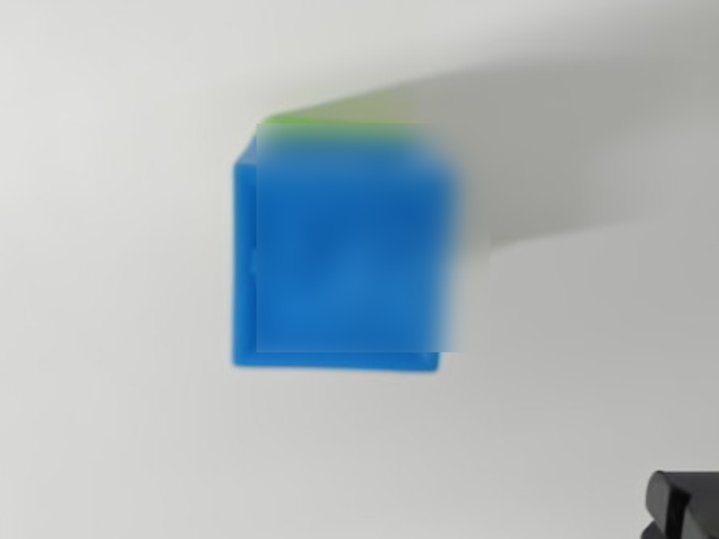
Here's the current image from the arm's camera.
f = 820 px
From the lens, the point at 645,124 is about 30 centimetres away.
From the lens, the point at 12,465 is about 33 centimetres away.
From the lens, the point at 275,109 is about 29 centimetres away.
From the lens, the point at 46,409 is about 32 centimetres away.
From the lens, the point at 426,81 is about 29 centimetres away.
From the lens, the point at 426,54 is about 29 centimetres away.
